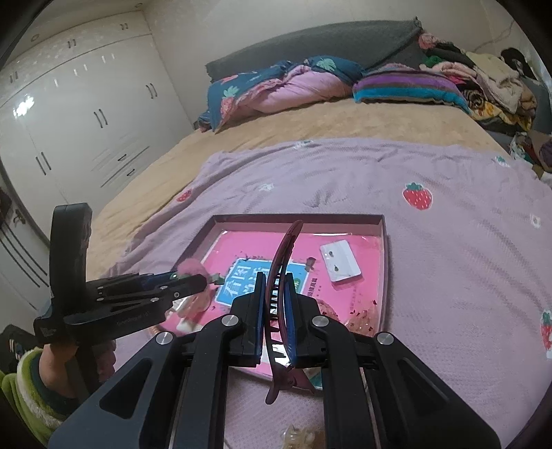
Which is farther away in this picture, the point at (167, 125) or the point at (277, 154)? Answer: The point at (167, 125)
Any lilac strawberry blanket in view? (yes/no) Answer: Yes
